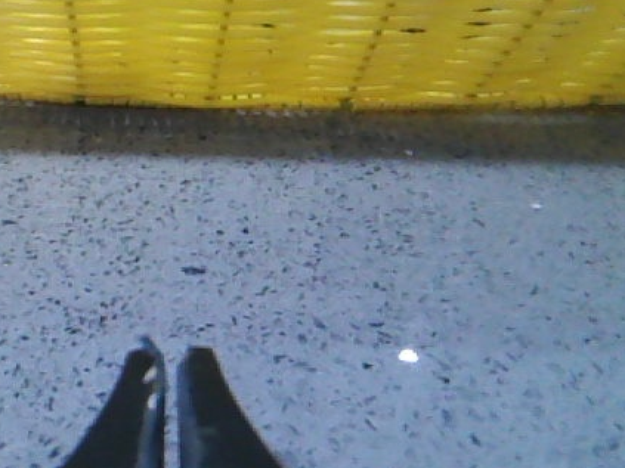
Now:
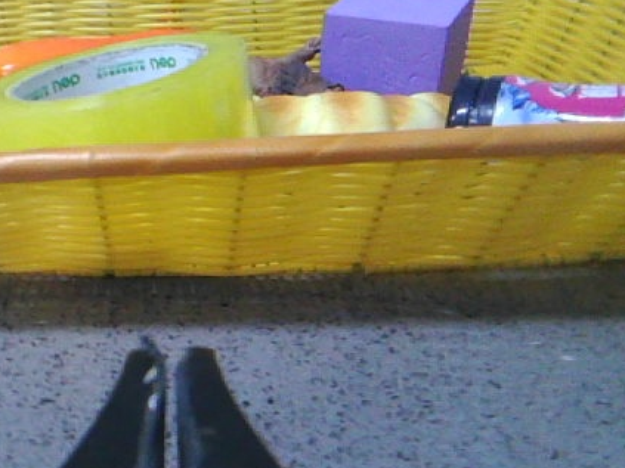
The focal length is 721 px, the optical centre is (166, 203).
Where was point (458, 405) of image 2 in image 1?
[440, 240]
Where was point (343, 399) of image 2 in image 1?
[321, 231]
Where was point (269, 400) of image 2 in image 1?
[244, 230]
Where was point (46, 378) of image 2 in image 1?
[8, 201]
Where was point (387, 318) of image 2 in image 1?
[372, 156]
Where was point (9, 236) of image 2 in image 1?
out of view
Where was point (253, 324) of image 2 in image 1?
[231, 157]
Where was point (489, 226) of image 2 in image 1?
[491, 59]
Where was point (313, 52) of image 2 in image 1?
out of view
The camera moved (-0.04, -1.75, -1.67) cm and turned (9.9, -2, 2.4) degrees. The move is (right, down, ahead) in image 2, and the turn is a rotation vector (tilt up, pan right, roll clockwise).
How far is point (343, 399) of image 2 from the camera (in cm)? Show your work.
In image 1: (321, 231)
Lens distortion: small
Without the rotation = (321, 231) rotated by (-9.9, 2, -2.4) degrees = (355, 351)
Shift in y = 351 − 399 = -48 px
Pixels from centre = 351 − 203 = 148 px
Depth = (focal length × move down − pixels from centre × move ahead) ÷ shift = (721 × (-1.75) − 148 × (-1.67)) ÷ (-48) = (-1261.75 − (-247.16)) ÷ (-48) = -1014.59 ÷ (-48) = 21.1 cm
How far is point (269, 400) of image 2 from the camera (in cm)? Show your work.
In image 1: (244, 230)
Lens distortion: small
Without the rotation = (244, 230) rotated by (-9.9, 2, -2.4) degrees = (275, 353)
Shift in y = 353 − 400 = -47 px
Pixels from centre = 353 − 203 = 150 px
Depth = (focal length × move down − pixels from centre × move ahead) ÷ shift = (721 × (-1.75) − 150 × (-1.67)) ÷ (-47) = (-1261.75 − (-250.5)) ÷ (-47) = -1011.25 ÷ (-47) = 21.5 cm
